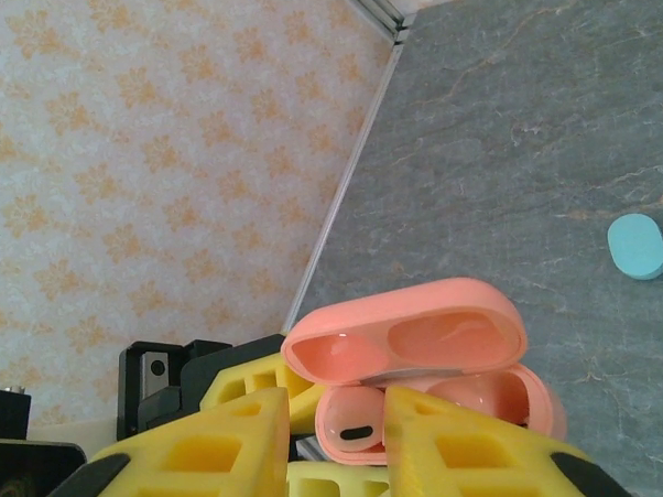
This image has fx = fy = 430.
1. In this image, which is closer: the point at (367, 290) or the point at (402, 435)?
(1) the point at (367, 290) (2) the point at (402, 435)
(2)
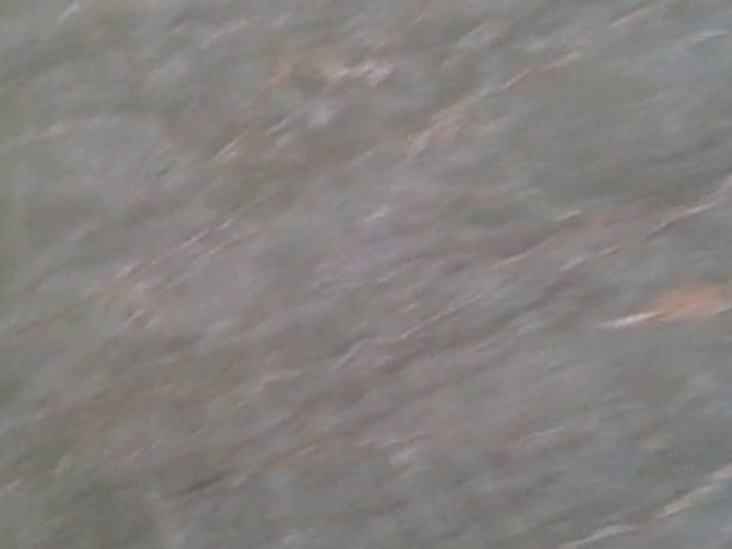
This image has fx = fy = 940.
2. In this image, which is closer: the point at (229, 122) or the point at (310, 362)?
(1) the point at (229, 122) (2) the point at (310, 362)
(2)
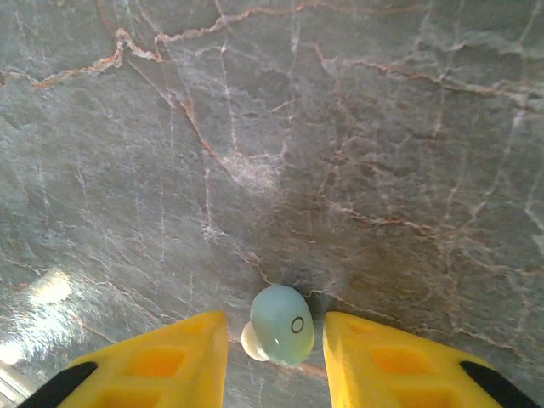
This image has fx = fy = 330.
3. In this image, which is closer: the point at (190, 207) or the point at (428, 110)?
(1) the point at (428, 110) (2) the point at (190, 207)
(1)
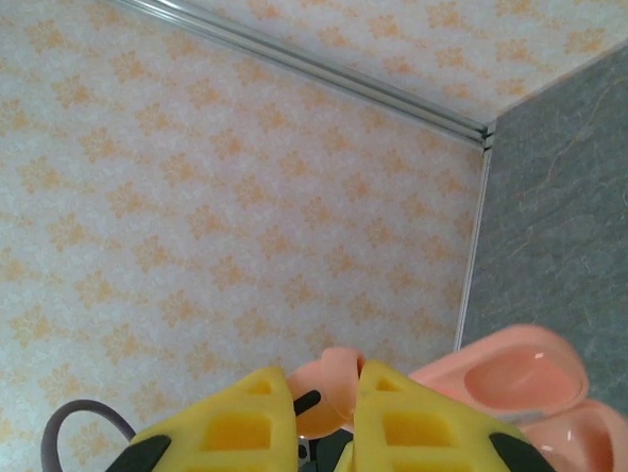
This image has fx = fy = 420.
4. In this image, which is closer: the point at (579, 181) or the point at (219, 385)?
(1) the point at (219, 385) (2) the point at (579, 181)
(2)
